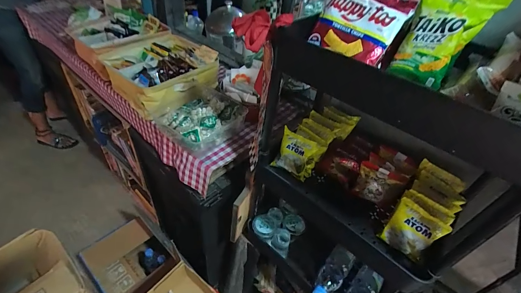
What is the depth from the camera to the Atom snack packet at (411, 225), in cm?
51.5
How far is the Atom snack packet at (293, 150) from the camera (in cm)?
64.3
